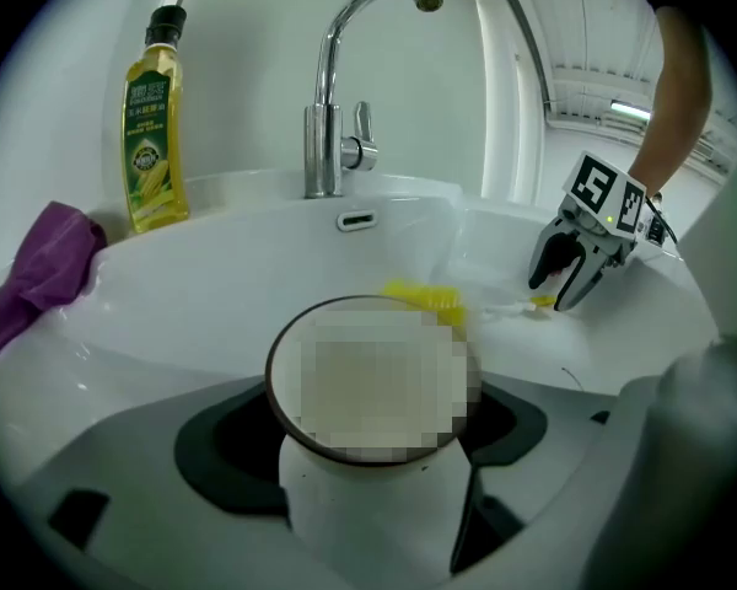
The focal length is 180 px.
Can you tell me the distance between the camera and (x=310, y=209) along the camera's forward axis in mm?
150

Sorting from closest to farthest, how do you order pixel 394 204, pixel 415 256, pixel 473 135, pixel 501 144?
1. pixel 394 204
2. pixel 415 256
3. pixel 473 135
4. pixel 501 144

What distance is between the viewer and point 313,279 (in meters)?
0.160

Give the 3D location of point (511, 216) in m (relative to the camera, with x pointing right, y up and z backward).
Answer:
(0.279, 0.148, -0.291)

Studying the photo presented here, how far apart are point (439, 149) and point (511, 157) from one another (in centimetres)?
77.2

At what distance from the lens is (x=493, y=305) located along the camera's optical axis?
0.790ft

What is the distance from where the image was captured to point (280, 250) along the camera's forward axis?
0.135m

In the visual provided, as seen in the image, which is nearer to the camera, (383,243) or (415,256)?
(383,243)

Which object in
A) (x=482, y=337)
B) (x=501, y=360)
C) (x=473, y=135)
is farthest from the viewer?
(x=473, y=135)

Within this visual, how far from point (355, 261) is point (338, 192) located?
8.7cm

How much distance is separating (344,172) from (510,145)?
1369 millimetres

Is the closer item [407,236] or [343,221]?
[343,221]

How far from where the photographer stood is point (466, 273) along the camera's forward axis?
1.067 feet

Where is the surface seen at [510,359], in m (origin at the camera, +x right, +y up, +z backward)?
(0.148, -0.069, -0.163)

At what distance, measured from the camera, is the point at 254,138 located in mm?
246

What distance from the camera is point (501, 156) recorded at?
2.898 ft

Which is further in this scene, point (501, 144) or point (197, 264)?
point (501, 144)

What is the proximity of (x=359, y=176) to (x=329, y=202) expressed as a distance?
0.466 ft

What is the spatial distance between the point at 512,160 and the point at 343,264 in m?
1.445

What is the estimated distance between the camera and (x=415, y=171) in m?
0.550

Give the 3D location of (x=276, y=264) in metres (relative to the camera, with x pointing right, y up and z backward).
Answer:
(-0.071, 0.023, -0.135)

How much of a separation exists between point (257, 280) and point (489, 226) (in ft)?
1.313

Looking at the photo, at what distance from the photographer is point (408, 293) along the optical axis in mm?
208
